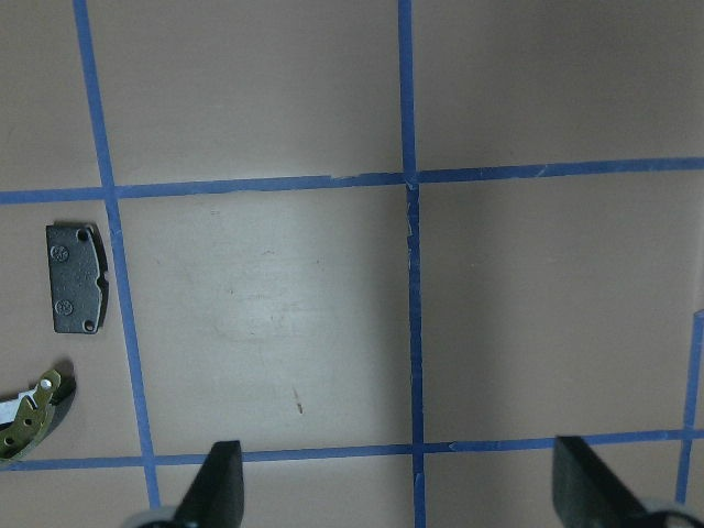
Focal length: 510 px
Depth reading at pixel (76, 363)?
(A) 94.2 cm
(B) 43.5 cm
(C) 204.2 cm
(B) 43.5 cm
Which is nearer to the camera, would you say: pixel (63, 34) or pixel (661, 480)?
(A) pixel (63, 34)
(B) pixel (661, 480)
(A) pixel (63, 34)
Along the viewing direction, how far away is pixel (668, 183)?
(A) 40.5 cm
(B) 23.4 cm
(A) 40.5 cm
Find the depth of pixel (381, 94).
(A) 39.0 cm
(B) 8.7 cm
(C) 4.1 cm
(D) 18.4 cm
(A) 39.0 cm
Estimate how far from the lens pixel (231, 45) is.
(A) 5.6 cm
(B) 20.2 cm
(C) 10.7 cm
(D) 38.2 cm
(D) 38.2 cm
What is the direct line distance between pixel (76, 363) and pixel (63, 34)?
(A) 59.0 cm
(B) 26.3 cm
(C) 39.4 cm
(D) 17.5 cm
(B) 26.3 cm
